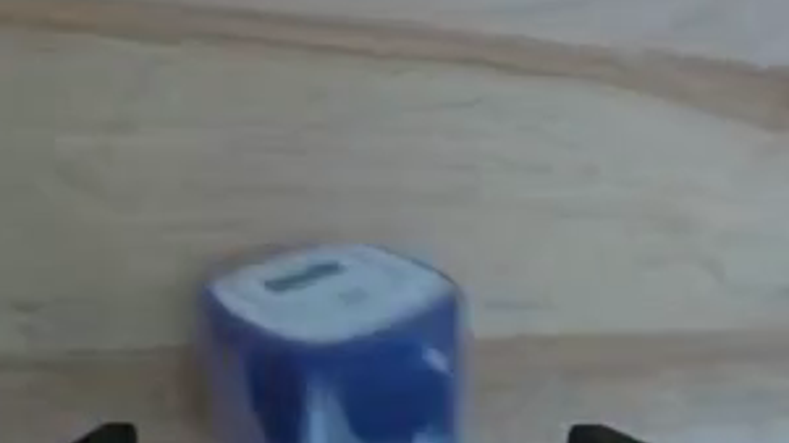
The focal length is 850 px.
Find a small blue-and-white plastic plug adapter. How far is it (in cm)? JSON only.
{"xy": [336, 433], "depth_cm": 10.0}
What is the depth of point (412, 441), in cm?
10.4
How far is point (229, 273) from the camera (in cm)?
12.2
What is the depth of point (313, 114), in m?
0.117
